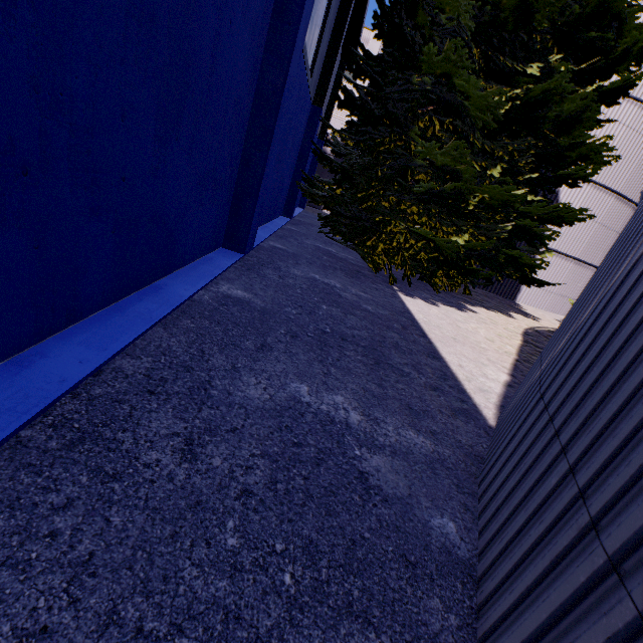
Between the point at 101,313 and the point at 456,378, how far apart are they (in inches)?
180

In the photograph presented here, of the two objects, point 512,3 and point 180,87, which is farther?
point 512,3

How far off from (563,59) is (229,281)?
12.8 meters

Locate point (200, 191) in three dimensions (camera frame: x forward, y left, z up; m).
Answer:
(4.83, 1.82, 1.96)

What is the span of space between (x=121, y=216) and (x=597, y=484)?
3.95 m

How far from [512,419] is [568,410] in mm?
1096

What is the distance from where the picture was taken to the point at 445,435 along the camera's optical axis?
333 cm

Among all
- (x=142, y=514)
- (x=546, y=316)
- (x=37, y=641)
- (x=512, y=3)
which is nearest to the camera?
(x=37, y=641)

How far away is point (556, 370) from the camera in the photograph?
243cm

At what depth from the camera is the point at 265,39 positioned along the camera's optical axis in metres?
5.61

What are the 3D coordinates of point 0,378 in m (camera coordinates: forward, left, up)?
(2.14, 2.14, -0.38)

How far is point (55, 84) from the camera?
2.00 m

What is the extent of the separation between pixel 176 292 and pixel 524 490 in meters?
4.11

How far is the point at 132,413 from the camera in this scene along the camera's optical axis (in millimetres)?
2291

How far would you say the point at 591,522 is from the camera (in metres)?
1.33

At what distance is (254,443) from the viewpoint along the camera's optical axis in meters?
2.41

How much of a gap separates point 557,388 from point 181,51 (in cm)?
451

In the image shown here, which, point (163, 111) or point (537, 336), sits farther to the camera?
point (537, 336)

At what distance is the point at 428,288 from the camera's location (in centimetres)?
1109

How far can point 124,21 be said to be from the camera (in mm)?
2383

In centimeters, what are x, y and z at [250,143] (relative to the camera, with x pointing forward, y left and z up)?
(623, 137, 345)

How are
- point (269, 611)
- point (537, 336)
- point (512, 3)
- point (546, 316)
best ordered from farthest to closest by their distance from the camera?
point (546, 316) > point (537, 336) > point (512, 3) > point (269, 611)
